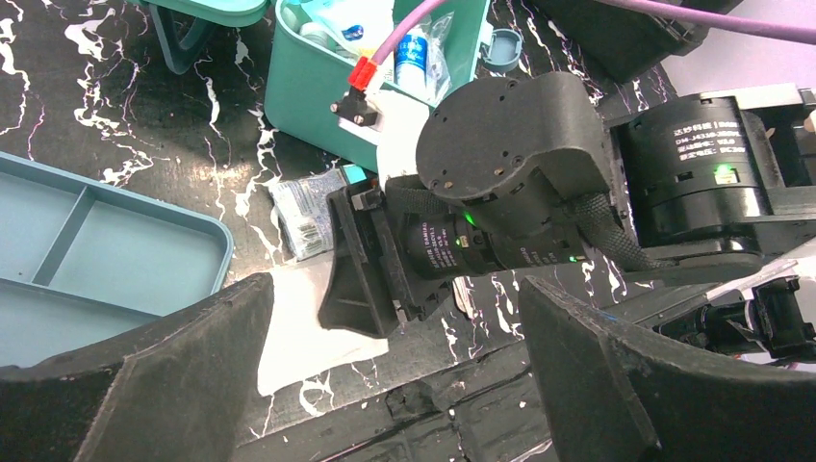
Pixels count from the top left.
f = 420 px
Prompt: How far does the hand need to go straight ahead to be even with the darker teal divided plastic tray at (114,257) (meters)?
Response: 0.099 m more.

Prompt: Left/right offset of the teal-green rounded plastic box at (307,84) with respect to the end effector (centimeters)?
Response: 7.0 cm left, approximately.

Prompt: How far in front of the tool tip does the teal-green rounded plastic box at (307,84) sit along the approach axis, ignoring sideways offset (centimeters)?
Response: 21.4 cm.

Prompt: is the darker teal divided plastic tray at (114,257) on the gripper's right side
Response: No.

